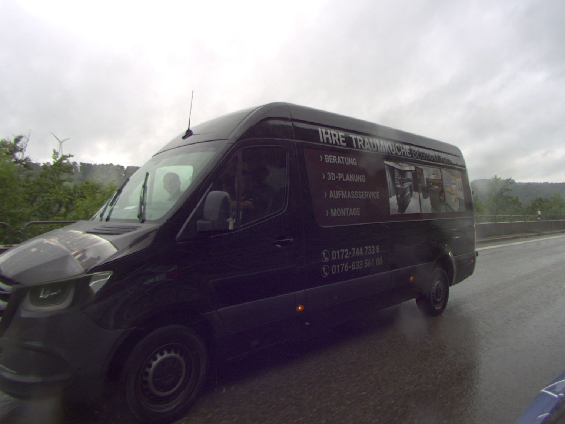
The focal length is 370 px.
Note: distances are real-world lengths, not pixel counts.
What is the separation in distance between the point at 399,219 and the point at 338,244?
4.37 ft

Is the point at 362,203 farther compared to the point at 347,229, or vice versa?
the point at 362,203

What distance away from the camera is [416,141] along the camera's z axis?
16.9ft

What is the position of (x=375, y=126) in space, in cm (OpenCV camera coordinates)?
(116, -105, 473)

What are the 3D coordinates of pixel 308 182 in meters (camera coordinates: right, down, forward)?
(0.26, -0.28, 3.66)

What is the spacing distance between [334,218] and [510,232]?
21889 millimetres

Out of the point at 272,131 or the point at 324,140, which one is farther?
the point at 324,140

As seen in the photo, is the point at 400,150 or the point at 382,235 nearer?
the point at 382,235

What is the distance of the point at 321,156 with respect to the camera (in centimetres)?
380

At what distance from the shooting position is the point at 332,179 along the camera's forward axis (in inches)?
153

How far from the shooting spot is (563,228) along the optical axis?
27556mm

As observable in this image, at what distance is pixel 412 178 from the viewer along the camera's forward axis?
5093 mm

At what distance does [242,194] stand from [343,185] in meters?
1.22

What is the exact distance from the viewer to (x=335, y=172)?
3.93 meters

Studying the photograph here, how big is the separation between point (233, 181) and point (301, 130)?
147 cm

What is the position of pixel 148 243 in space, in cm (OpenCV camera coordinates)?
(-98, 22, 264)

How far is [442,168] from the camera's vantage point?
228 inches

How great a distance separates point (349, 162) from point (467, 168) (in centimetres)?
316

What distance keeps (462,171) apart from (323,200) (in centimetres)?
372

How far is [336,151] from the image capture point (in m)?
3.98

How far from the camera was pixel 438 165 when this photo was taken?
5676 millimetres

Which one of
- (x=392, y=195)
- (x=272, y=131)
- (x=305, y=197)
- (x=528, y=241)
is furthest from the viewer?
(x=528, y=241)

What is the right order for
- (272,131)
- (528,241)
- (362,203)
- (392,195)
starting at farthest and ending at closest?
(528,241)
(392,195)
(362,203)
(272,131)
